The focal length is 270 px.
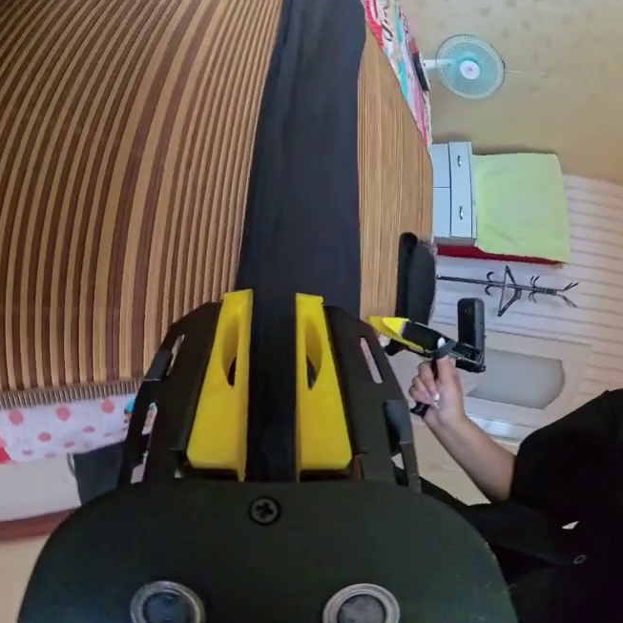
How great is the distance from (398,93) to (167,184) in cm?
99.7

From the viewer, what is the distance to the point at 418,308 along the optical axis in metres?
1.022

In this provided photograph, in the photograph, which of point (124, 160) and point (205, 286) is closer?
point (124, 160)

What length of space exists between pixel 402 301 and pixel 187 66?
88.4 centimetres

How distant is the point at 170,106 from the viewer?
0.639ft

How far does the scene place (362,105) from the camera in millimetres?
537

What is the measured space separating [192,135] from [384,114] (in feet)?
2.285

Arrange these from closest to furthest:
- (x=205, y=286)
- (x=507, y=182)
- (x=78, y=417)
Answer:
(x=78, y=417) < (x=205, y=286) < (x=507, y=182)

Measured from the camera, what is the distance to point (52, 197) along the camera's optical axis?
13.0 cm

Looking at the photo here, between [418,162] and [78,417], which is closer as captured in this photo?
[78,417]

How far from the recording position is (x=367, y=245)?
62.6cm

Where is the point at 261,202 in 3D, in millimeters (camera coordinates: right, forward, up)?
(-61, 316, 137)

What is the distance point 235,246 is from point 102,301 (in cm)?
16.5

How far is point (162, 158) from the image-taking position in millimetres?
205

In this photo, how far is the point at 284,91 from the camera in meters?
0.316

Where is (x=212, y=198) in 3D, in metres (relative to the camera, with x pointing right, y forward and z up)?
(-0.107, 0.266, 0.124)

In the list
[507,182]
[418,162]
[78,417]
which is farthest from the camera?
[507,182]

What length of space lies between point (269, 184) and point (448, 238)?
2544 mm

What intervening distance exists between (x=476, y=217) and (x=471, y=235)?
0.703 ft

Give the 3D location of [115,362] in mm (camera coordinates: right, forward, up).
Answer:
(-175, 199, -48)

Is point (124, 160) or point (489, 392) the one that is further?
point (489, 392)

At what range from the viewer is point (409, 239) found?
36.81 inches

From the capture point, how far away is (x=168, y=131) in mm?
202
